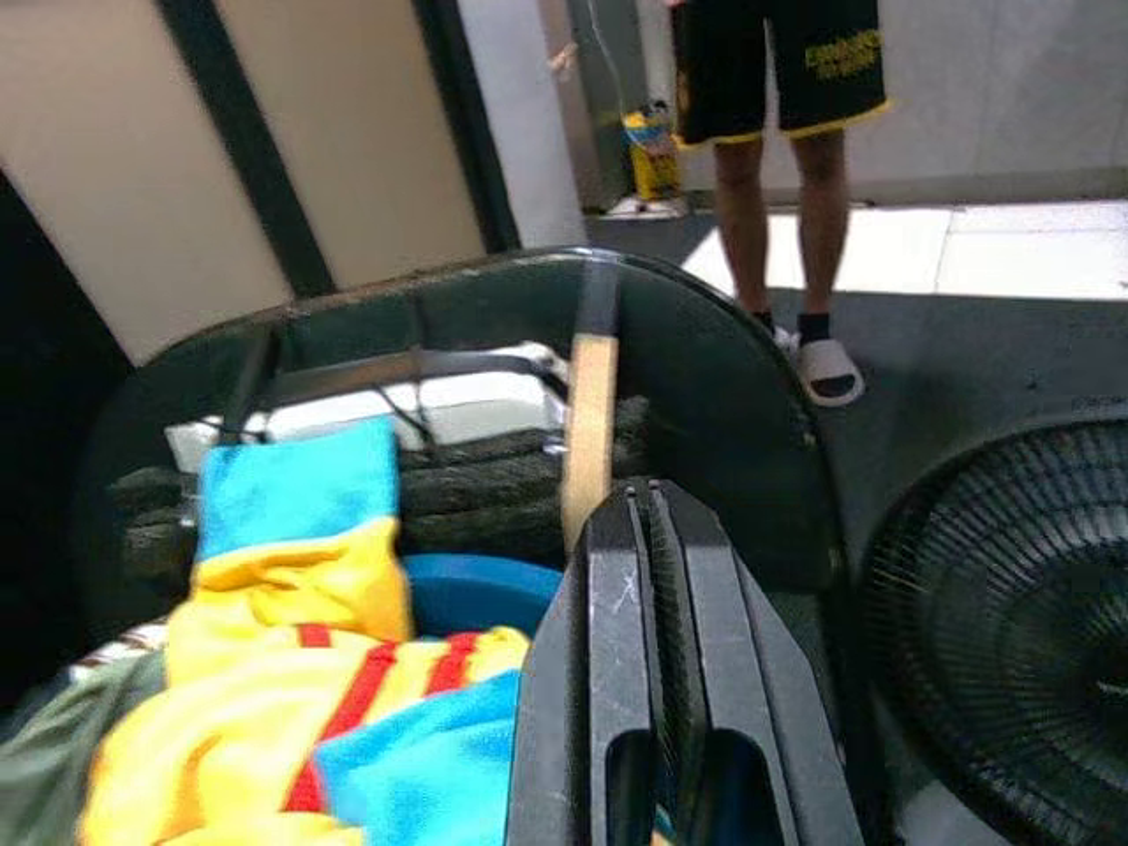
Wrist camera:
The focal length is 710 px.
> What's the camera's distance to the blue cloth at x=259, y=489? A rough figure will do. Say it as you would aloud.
three hundred eight millimetres
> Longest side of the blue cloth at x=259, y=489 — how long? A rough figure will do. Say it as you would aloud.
eighty-six millimetres
